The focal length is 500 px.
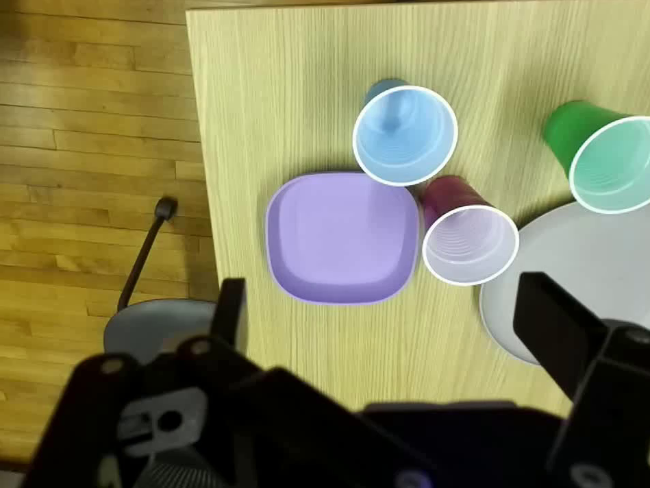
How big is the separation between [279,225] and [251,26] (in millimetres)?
236

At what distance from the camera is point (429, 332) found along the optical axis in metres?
0.705

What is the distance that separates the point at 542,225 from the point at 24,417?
7.327ft

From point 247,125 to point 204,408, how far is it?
1.650 ft

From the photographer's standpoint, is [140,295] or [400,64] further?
[140,295]

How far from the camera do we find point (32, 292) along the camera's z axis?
1717mm

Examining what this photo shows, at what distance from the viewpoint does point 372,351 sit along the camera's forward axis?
0.727 metres

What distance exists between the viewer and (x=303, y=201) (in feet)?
2.034

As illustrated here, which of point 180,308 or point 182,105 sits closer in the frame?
point 180,308

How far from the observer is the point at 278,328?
0.715 metres

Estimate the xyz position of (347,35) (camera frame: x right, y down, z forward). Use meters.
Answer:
(0.023, -0.217, 0.526)

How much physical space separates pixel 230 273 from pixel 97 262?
3.795 ft

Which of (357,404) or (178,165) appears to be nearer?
(357,404)

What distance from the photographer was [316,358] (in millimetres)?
738

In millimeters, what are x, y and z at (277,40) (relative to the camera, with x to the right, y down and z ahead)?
(-51, -217, 532)

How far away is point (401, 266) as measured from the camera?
25.62 inches

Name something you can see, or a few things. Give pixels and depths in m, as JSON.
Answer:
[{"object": "blue cup", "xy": [403, 134], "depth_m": 0.570}, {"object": "green cup", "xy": [620, 159], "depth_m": 0.537}]

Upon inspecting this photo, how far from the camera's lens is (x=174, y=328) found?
1.147m
